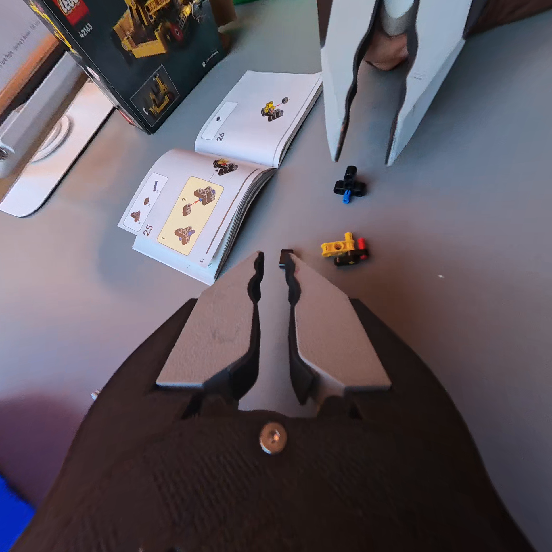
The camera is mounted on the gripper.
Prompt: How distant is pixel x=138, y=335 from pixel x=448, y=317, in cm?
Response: My estimate is 22.1 cm.

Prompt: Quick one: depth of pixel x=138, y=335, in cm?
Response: Depth: 18.7 cm.

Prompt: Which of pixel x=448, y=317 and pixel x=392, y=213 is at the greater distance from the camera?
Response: Pixel x=392, y=213.

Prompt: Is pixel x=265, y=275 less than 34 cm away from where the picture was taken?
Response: yes

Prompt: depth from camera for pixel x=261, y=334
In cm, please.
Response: Roughly 16.3 cm.

